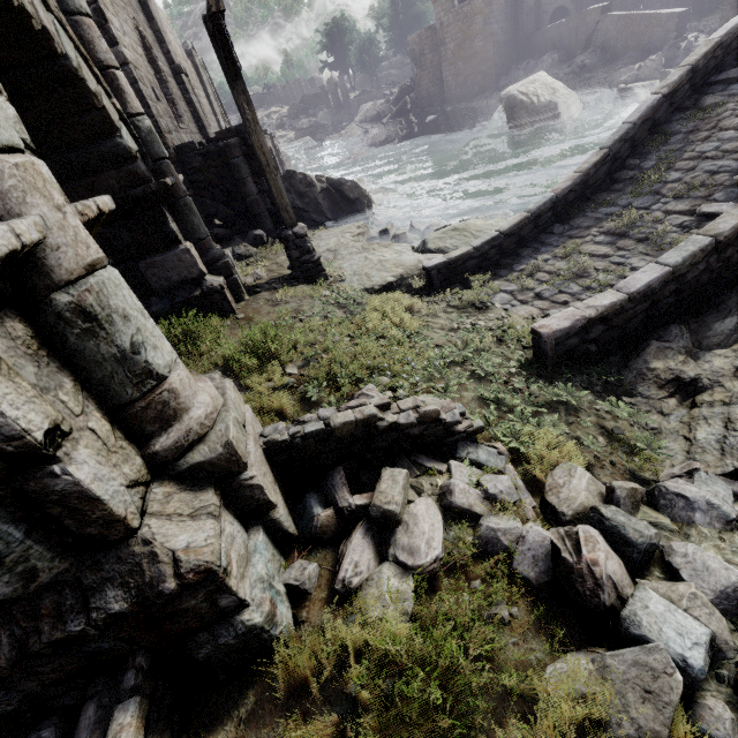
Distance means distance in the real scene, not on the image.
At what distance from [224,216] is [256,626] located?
1130cm

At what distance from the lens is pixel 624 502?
11.0 feet

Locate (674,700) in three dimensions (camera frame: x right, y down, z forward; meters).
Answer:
(1.68, 1.83, 2.04)

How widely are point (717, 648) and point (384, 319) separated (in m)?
5.63

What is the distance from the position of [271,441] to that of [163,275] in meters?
4.82

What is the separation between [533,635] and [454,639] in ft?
2.13

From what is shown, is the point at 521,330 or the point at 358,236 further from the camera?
the point at 358,236

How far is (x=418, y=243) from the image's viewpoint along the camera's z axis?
1181cm

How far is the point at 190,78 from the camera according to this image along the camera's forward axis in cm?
2102

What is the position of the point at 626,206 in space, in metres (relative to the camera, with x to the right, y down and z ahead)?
(5.32, -3.35, 7.62)

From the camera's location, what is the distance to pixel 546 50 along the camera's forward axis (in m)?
33.1

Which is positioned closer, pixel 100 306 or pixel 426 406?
pixel 100 306

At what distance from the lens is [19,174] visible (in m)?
1.80

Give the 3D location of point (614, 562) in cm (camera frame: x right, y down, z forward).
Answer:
(172, 136, 259)

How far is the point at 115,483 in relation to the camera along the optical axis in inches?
79.8

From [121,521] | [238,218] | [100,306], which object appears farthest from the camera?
[238,218]

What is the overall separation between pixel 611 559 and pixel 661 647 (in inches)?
19.7

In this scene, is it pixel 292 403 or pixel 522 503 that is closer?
pixel 522 503

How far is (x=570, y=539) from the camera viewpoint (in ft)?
8.98

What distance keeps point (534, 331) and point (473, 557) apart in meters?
3.41

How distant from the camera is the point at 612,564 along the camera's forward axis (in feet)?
8.46

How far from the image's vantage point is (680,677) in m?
2.07

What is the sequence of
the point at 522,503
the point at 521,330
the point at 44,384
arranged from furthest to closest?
the point at 521,330
the point at 522,503
the point at 44,384
